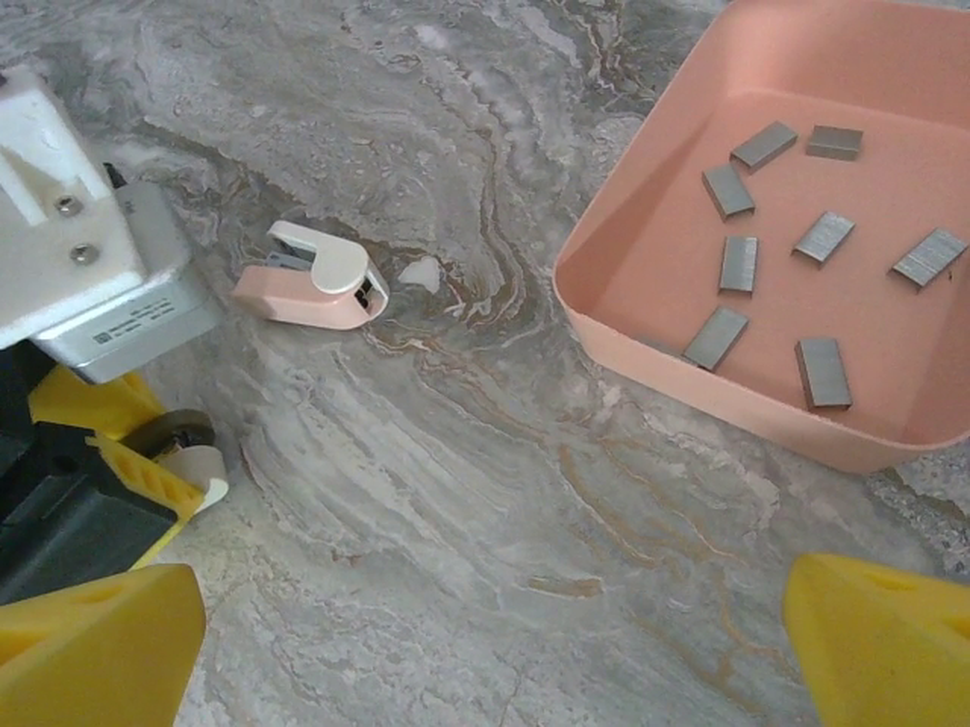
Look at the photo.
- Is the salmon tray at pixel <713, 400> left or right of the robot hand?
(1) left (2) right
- 2
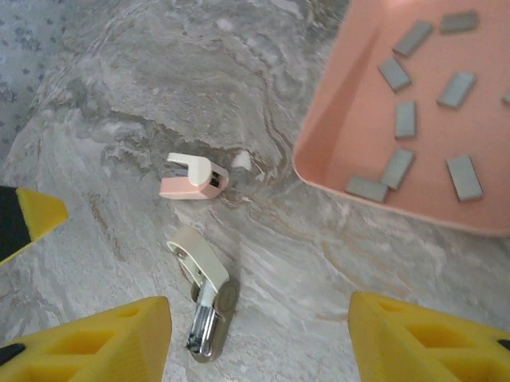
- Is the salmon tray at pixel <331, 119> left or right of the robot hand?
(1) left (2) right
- 2
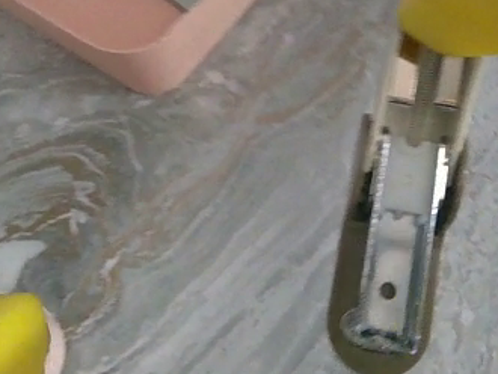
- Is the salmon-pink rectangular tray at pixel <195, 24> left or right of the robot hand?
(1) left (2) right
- 1
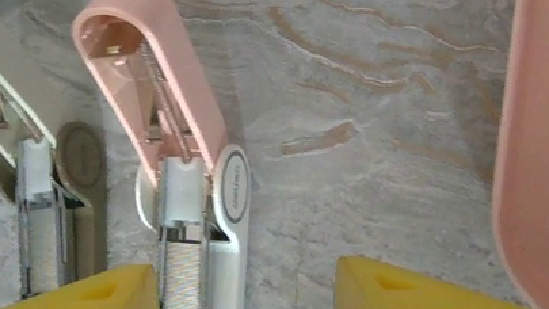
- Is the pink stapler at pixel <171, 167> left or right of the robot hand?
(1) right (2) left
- 2
